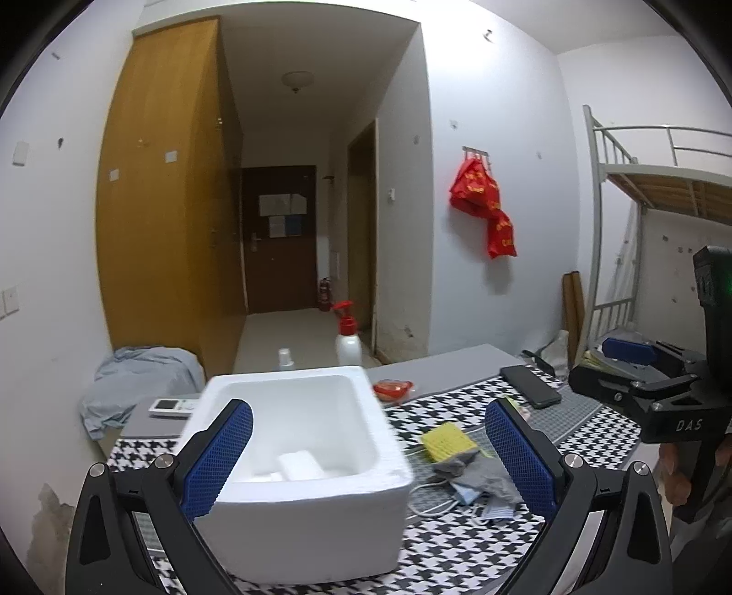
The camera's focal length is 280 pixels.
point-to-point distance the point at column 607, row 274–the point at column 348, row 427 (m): 2.50
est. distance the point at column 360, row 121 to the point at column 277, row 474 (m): 2.83
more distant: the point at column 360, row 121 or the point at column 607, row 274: point at column 360, row 121
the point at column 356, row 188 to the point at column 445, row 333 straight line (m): 1.86
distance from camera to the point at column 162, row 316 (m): 1.18
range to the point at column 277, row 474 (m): 0.31
